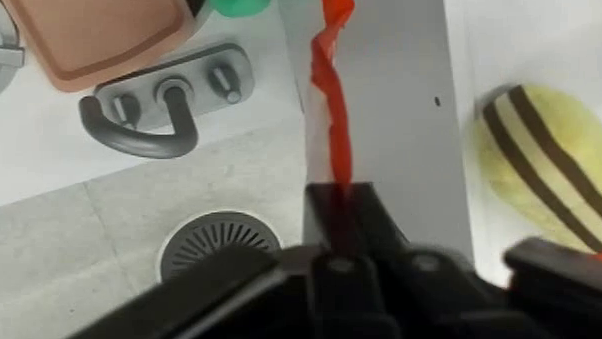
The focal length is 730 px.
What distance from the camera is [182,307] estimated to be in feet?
0.354

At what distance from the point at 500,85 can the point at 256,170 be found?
3.109ft

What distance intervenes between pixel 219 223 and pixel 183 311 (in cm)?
118.9

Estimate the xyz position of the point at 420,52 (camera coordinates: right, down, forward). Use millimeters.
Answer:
(59, -58, 373)

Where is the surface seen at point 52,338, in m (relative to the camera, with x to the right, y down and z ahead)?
(-0.471, 0.322, 1.353)

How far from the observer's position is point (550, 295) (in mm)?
123

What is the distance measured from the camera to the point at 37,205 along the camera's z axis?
122.6cm

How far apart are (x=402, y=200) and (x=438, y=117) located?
125 mm

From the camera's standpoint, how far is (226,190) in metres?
1.289

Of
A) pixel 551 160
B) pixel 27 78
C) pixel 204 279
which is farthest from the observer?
pixel 27 78

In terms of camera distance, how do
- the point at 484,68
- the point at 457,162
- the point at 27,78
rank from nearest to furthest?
the point at 484,68
the point at 457,162
the point at 27,78

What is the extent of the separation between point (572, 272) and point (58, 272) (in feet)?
4.180

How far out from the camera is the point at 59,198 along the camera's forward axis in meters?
1.229

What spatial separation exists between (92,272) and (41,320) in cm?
14.3

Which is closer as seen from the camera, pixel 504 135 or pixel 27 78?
pixel 504 135

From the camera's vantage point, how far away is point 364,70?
0.484m

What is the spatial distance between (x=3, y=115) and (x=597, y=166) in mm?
548

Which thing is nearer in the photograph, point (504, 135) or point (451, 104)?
point (504, 135)

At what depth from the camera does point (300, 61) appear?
68.6 cm

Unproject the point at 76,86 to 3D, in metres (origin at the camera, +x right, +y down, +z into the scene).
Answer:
(-0.212, -0.079, 0.673)

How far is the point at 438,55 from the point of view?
352 millimetres

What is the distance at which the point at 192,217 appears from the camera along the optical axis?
1293 mm

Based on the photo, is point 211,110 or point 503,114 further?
point 211,110
